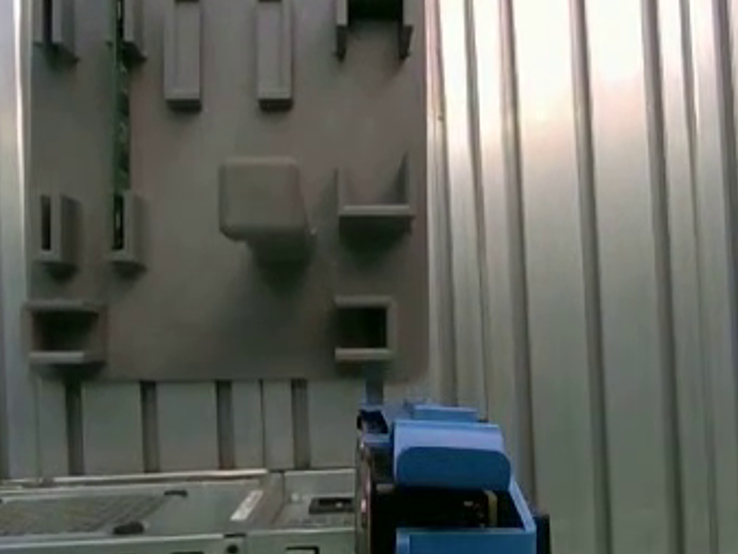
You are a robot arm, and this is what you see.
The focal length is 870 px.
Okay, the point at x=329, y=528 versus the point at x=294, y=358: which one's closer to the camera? point at x=329, y=528
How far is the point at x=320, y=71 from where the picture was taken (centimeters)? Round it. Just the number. 46
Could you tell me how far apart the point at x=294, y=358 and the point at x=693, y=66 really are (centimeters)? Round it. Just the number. 27
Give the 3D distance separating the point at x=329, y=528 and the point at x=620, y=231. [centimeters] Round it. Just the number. 26
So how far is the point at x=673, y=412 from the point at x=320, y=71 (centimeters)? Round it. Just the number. 26
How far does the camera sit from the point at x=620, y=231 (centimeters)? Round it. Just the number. 47
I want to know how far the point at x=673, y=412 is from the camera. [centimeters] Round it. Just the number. 46
